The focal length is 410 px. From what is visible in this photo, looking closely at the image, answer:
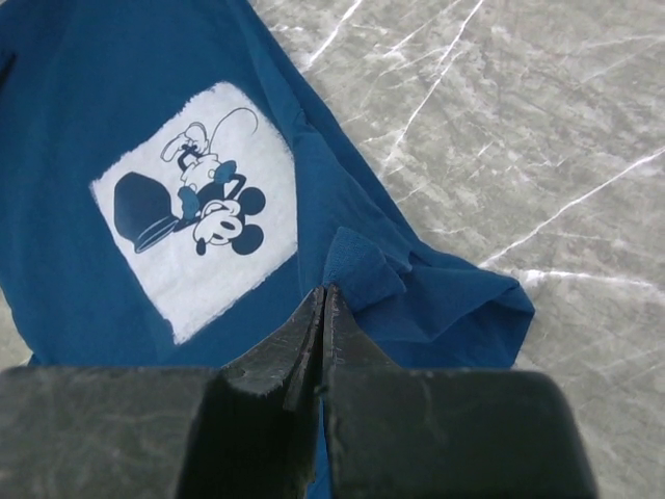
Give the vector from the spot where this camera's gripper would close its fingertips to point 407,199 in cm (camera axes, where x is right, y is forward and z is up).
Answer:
(6.0, 18.4, 5.8)

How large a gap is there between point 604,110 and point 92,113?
465 millimetres

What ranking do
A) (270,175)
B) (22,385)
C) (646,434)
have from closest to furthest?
(22,385) < (646,434) < (270,175)

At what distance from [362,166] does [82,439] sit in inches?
12.62

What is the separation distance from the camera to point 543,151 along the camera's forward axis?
319 mm

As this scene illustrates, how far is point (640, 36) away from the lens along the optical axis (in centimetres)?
32.0

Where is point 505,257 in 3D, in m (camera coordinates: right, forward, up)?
(0.125, 0.310, -0.007)

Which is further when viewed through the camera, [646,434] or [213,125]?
[213,125]

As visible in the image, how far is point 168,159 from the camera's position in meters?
0.379

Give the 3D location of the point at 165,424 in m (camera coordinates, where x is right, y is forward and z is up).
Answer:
(-0.013, 0.031, -0.014)

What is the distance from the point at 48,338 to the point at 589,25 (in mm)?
541

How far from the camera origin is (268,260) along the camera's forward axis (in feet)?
1.124

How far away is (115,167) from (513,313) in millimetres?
374

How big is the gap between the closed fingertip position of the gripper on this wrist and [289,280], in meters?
0.191

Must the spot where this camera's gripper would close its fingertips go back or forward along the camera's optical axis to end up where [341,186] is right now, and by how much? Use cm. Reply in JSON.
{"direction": "forward", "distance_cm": 13.9}

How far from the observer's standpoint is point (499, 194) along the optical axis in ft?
1.048

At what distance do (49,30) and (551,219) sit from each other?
53.5 centimetres

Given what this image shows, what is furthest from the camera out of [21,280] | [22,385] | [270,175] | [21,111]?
[21,111]

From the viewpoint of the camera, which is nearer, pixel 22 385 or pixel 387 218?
pixel 22 385

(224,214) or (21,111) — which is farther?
(21,111)

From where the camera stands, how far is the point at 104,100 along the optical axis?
16.03 inches

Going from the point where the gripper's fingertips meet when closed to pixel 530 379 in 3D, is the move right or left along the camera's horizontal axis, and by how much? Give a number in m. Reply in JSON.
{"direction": "right", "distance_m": 0.021}

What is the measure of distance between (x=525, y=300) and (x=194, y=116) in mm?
327

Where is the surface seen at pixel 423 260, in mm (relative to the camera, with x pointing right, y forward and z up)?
(61, 303, -10)

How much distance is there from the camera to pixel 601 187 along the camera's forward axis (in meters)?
0.306

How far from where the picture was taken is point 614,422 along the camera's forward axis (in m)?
0.278

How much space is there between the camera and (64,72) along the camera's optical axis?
1.386 ft
